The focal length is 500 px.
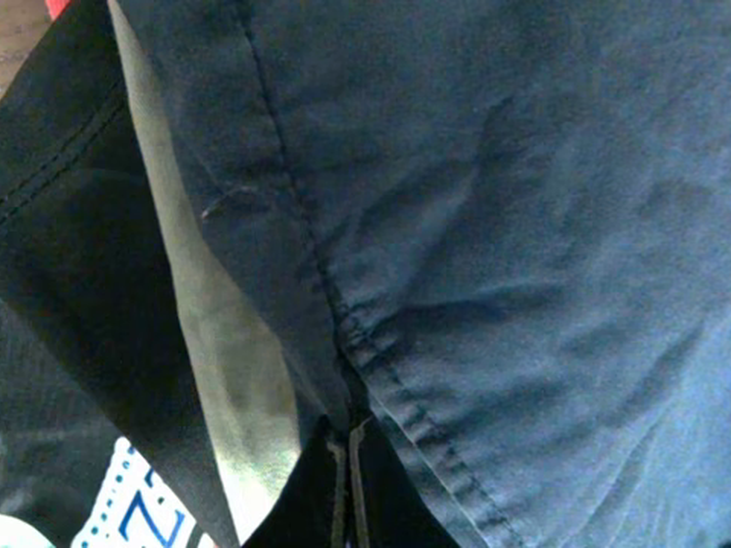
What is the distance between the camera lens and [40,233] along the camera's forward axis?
0.319 ft

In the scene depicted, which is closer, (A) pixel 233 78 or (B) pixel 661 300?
(A) pixel 233 78

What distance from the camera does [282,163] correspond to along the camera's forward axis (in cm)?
9.9

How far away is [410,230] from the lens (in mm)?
104

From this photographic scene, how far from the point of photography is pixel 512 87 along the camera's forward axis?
10.6cm

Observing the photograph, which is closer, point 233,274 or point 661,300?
point 233,274

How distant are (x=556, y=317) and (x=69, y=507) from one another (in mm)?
120

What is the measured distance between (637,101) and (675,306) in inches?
1.97

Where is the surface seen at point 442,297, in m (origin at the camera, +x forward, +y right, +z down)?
(0.106, 0.016, 0.005)

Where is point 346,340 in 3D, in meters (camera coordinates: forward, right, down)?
(0.100, -0.004, 0.013)

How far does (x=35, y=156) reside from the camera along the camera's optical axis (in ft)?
0.312

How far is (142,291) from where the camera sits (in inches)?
4.08

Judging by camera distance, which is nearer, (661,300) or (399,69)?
(399,69)

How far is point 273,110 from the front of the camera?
98 millimetres

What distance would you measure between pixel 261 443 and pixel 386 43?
0.086 m

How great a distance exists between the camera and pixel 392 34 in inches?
3.90

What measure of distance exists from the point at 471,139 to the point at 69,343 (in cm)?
9.5
